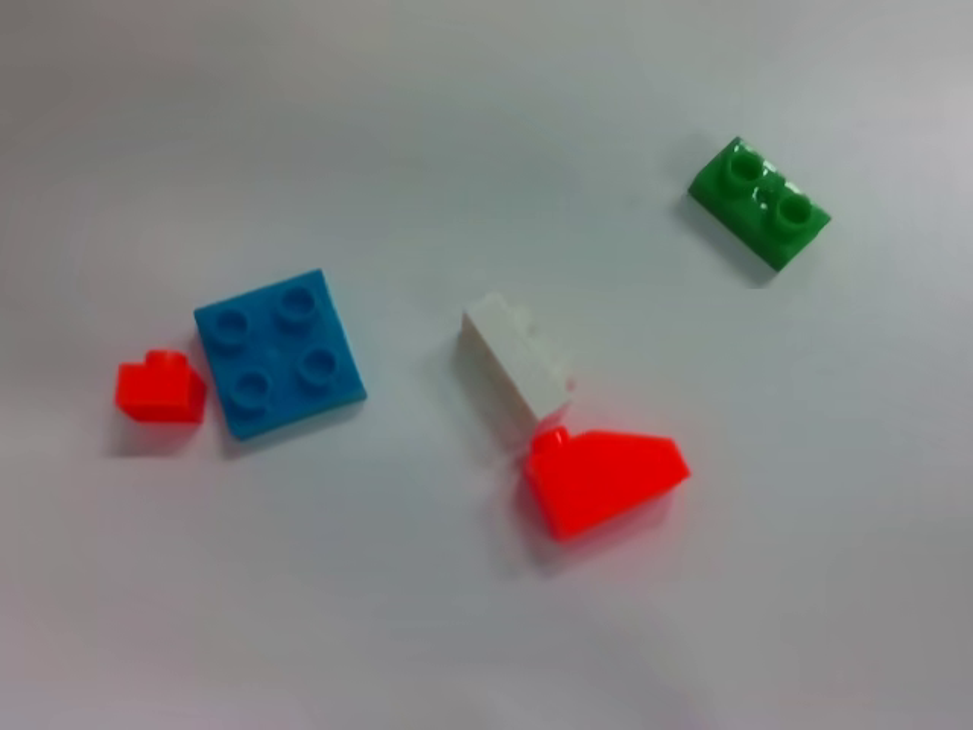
### length the red block at (589, 478) please
In centimetres, please.
Estimated 3.1 centimetres.

### The red block at (589, 478) is how far from the camera? In centimetres, please.
I'd say 20.1 centimetres.

### Width of the red block at (589, 478) greater than 3 centimetres?
No.

